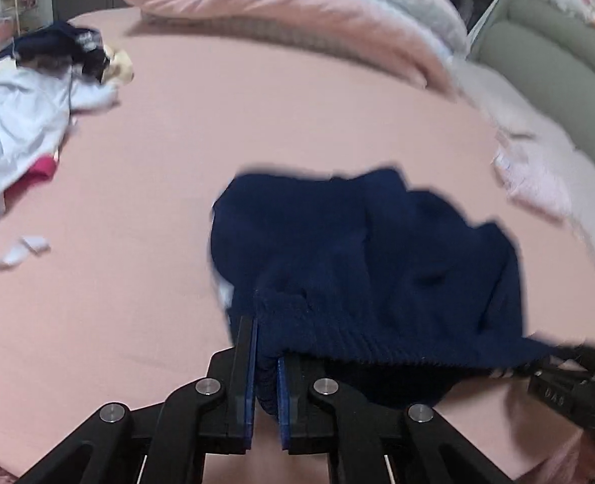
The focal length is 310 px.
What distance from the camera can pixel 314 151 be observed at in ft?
1.146

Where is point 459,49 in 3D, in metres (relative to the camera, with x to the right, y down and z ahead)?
(0.470, -0.531, 0.652)

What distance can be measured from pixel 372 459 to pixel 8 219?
32.0 cm

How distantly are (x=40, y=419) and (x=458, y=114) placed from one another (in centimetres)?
86.6

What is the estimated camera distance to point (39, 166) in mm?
218

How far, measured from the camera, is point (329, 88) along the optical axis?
0.503 metres

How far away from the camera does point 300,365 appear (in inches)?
3.45

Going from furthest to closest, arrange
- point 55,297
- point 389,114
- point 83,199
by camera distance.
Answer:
1. point 389,114
2. point 83,199
3. point 55,297

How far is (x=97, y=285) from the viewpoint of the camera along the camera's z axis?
0.186 meters

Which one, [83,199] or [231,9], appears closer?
[83,199]

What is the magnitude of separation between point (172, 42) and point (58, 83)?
1.282 feet

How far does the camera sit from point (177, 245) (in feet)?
0.738

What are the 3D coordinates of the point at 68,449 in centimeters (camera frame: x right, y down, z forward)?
(-4.7, 4.5, 4.1)

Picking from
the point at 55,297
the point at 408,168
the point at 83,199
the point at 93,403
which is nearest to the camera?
the point at 93,403

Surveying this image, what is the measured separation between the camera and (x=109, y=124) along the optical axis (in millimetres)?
306

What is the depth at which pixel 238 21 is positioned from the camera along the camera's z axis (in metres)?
0.604

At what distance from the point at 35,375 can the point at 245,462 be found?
14.5 cm

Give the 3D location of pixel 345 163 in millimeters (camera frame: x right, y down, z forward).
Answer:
(56, -90, 348)

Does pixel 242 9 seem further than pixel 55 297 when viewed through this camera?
Yes

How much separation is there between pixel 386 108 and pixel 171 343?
513 millimetres

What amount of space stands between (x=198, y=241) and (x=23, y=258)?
0.153 meters

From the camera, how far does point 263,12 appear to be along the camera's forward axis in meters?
0.561

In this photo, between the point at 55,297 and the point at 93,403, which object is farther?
the point at 55,297
